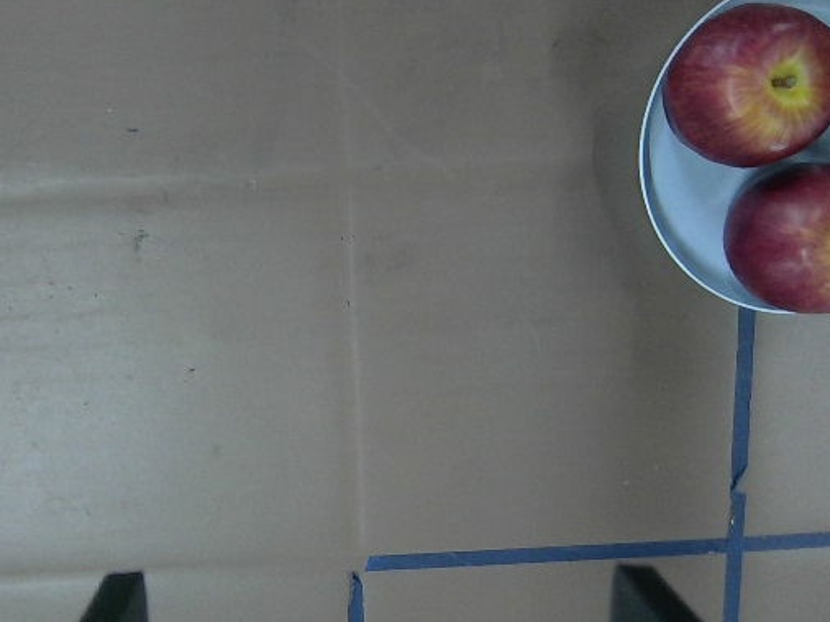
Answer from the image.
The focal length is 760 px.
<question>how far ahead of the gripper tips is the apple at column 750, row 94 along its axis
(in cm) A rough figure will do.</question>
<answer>21 centimetres</answer>
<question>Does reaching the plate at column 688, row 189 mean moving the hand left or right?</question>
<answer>Right</answer>
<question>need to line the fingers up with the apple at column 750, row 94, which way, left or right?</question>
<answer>Right</answer>
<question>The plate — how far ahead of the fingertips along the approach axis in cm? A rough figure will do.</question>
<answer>28 centimetres</answer>
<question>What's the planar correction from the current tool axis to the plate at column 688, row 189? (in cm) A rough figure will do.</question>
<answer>19 centimetres right, then 10 centimetres up</answer>
